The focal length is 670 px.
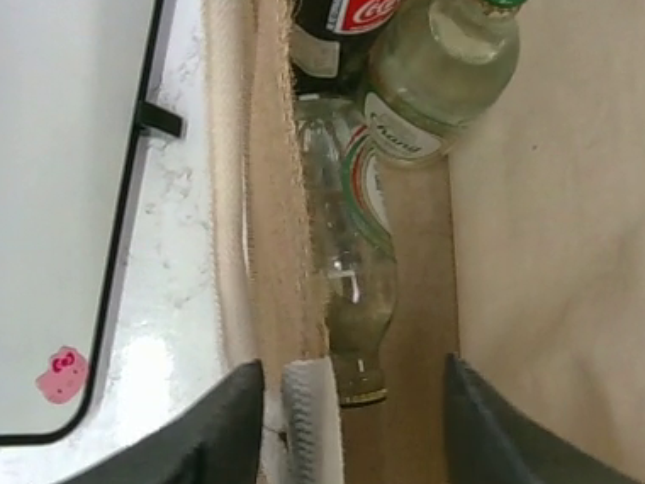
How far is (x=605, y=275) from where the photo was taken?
0.918ft

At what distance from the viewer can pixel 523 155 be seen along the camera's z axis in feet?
1.129

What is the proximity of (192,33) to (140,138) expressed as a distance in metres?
0.075

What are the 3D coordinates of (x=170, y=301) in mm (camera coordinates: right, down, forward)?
(-85, 34, 380)

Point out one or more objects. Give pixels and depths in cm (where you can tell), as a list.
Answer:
- white handle strap (311, 444): 14.0 cm
- green-capped clear bottle (443, 53)

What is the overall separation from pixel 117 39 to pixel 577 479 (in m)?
0.348

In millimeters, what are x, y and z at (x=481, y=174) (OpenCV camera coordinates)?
(91, -39, 380)

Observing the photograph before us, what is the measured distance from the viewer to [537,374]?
315mm

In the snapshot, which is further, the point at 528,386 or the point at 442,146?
the point at 442,146

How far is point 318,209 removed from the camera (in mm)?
345

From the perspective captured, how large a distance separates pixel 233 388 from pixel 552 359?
0.224 metres

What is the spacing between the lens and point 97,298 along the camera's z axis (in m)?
0.358

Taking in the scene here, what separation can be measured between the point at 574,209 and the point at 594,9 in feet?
0.288

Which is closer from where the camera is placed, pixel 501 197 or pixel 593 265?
pixel 593 265

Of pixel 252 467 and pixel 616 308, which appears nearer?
pixel 252 467

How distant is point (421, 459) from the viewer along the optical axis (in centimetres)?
37.7

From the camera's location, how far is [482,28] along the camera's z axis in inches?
10.95

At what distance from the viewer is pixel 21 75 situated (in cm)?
32.0
